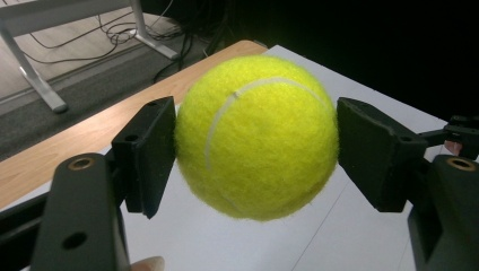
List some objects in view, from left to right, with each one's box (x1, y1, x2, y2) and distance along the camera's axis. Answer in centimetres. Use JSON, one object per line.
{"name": "gray metal table leg", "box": [0, 20, 68, 113], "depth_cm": 131.0}
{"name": "black cable", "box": [104, 23, 137, 44], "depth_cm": 192.8}
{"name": "gray metal table leg", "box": [131, 0, 180, 60], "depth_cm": 185.8}
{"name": "black cable", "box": [147, 27, 184, 41], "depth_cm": 199.6}
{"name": "black cable", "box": [153, 33, 193, 84], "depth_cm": 195.0}

